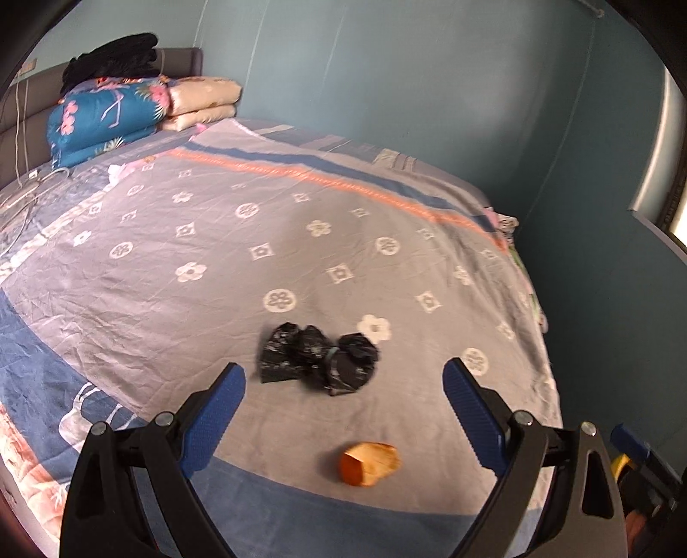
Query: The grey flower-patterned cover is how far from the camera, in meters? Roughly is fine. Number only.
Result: 0.42
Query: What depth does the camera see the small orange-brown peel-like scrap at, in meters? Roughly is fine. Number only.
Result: 0.19
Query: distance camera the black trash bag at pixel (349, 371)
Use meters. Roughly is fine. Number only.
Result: 0.26
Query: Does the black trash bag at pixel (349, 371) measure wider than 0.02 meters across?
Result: yes
